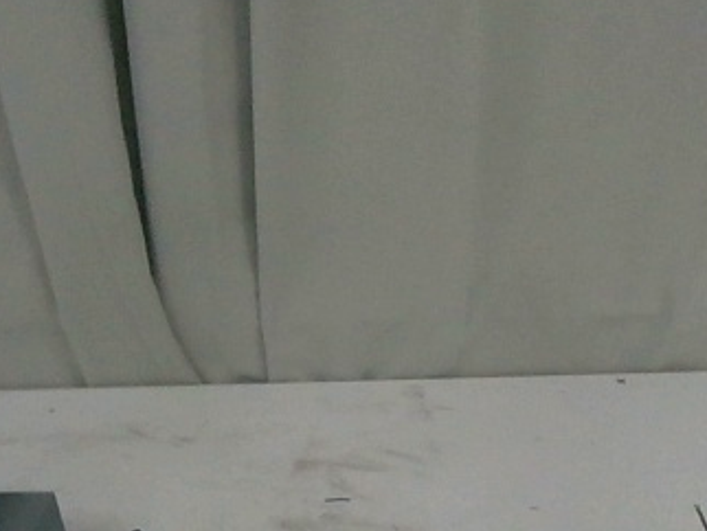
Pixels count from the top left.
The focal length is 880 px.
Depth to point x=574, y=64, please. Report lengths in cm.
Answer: 49.3 cm
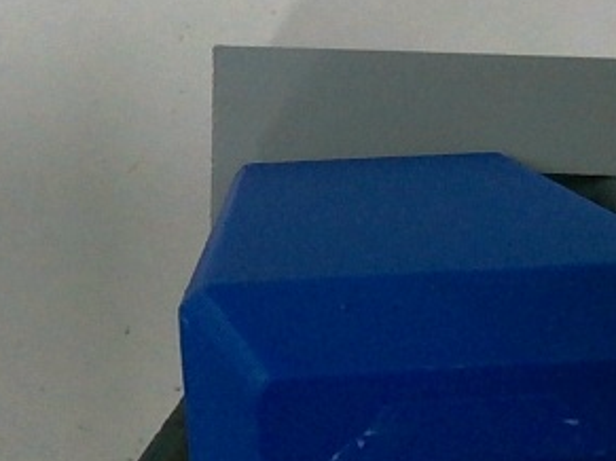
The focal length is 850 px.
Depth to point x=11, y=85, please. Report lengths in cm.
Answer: 22.0 cm
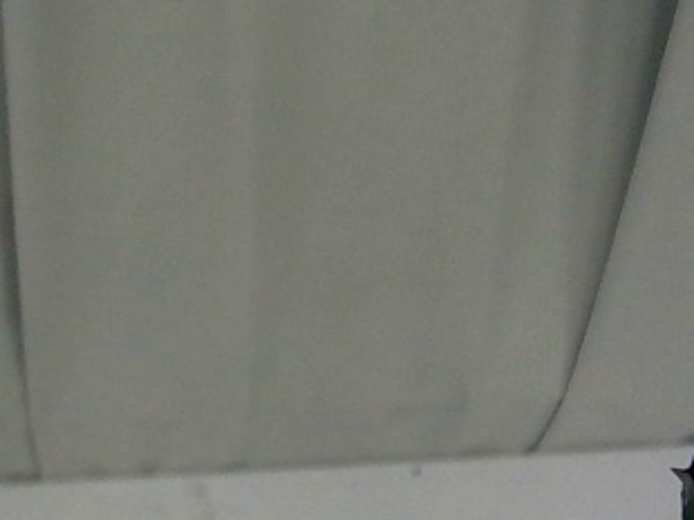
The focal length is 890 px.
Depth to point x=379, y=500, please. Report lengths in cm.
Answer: 57.1 cm
